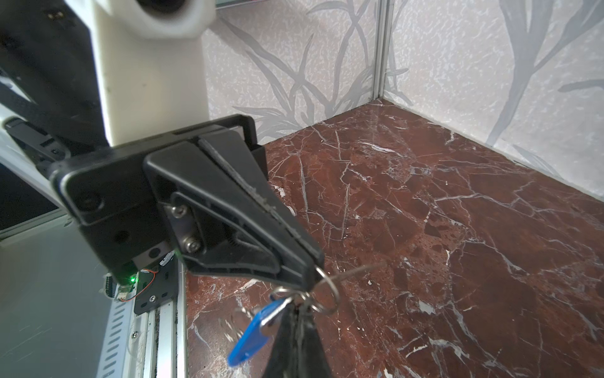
depth margin the point at (x=303, y=75) over the point at (x=150, y=93): 57.0 cm
depth at the point at (x=332, y=94): 73.9 cm
deeper object, the point at (x=373, y=118) vs the point at (x=460, y=32): the point at (x=373, y=118)
sensor-to-point at (x=63, y=90) distance: 12.4 cm
3D distance between the point at (x=460, y=32) and the point at (x=373, y=118): 25.6 cm
the point at (x=352, y=174) depth value: 51.1 cm
